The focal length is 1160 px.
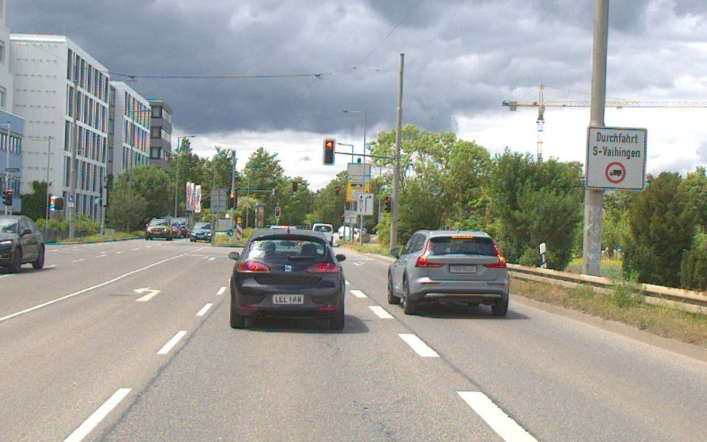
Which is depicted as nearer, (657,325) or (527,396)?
(527,396)

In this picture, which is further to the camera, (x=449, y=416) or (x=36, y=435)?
(x=449, y=416)

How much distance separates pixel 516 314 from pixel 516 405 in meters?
11.2

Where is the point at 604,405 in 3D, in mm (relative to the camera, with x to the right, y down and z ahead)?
(2240, 1573, 10360)

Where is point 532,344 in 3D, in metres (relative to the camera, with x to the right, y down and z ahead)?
(2.43, 1.59, 15.74)

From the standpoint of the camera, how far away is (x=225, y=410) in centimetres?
975

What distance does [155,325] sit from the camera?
58.5 ft

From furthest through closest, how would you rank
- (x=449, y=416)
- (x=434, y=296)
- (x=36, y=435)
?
1. (x=434, y=296)
2. (x=449, y=416)
3. (x=36, y=435)

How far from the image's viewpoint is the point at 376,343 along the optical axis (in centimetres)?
1559

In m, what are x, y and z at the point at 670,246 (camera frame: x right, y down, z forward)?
(14.22, 1.07, 52.04)

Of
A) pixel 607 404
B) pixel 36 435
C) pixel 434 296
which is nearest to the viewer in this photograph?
pixel 36 435

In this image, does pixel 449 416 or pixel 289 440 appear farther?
pixel 449 416

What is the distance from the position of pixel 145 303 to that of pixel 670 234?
34457 millimetres

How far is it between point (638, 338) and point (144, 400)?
29.2 ft

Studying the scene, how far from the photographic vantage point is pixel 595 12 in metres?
24.4

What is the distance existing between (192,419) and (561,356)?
6338 millimetres

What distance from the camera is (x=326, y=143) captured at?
6406cm

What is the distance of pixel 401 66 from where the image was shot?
6481 centimetres

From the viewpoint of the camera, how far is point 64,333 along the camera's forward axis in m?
16.2

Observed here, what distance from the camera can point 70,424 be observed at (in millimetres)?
8837

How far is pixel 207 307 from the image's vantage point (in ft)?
72.1

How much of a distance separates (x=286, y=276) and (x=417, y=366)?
13.0ft

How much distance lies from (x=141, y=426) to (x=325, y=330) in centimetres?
866
